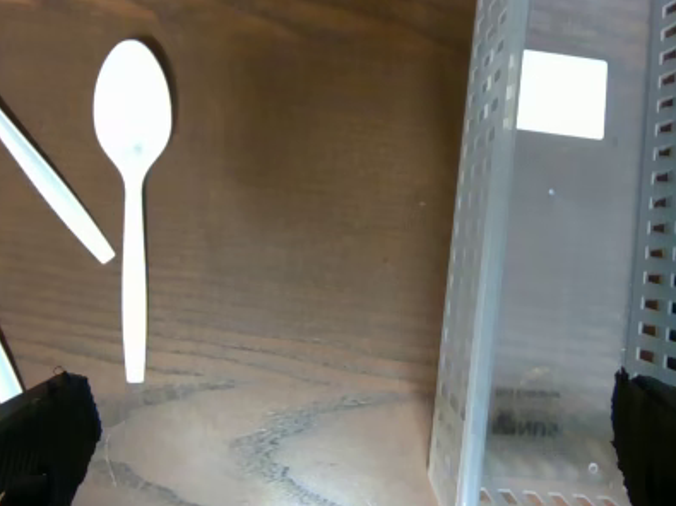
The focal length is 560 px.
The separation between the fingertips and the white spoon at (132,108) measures 23.1 cm.
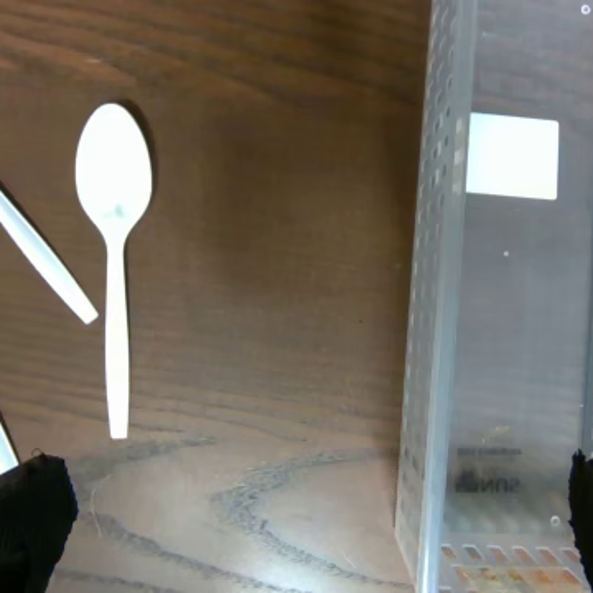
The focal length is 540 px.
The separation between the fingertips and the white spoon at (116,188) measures 22.7 cm.
